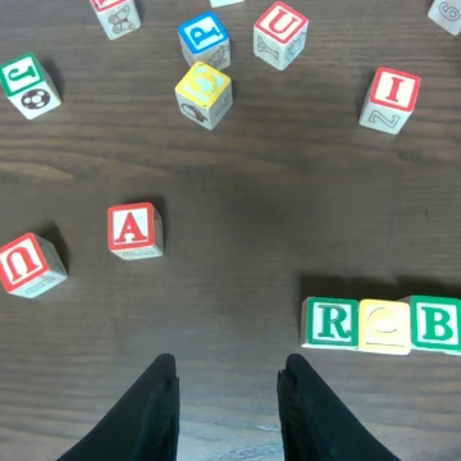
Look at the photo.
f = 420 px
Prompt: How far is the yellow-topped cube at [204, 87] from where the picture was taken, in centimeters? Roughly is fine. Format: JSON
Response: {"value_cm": 29}

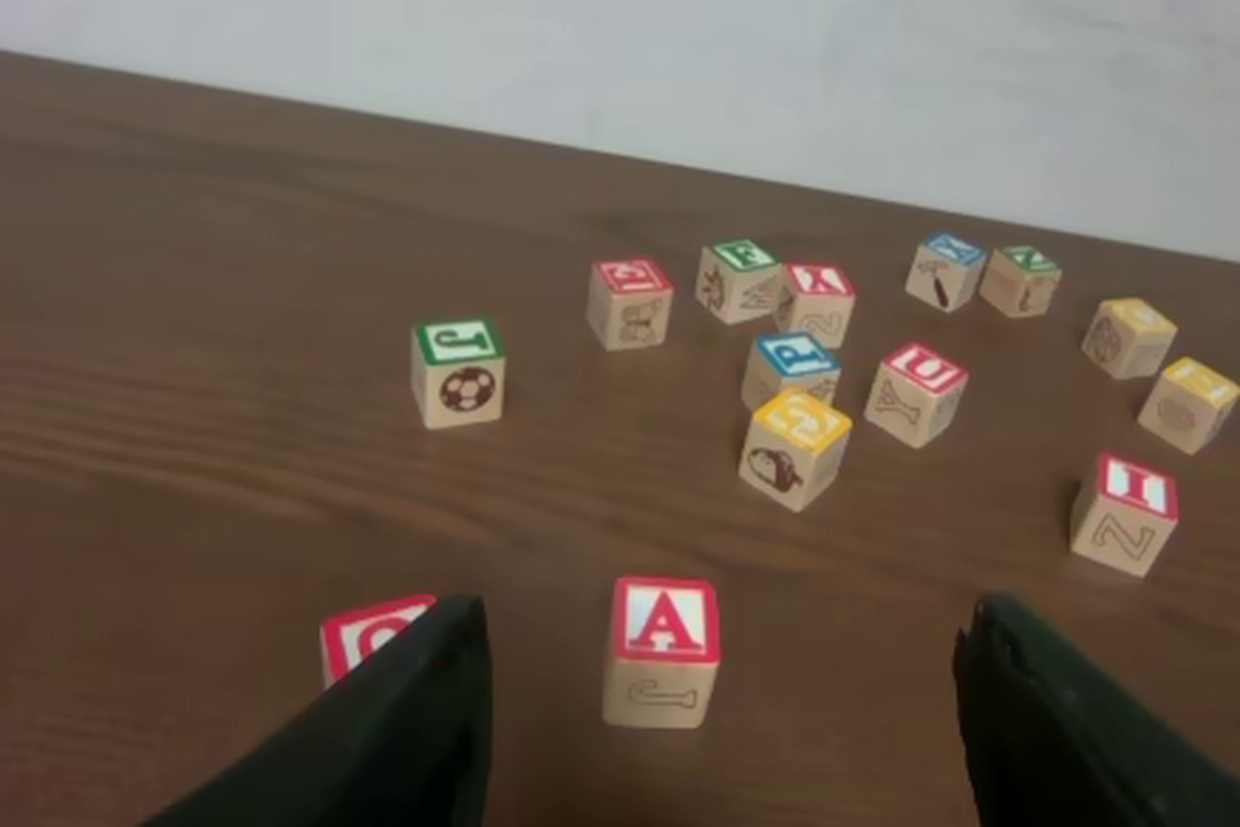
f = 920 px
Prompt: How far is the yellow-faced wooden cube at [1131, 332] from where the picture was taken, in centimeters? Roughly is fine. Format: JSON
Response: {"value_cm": 47}

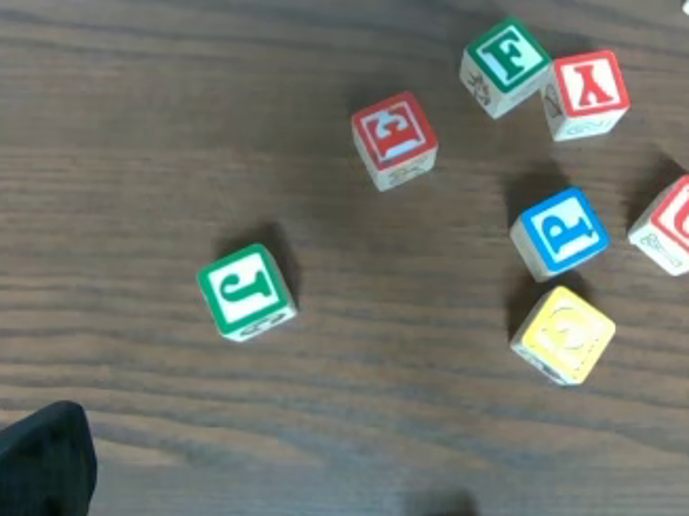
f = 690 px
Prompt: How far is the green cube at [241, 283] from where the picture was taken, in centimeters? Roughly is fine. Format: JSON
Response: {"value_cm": 28}

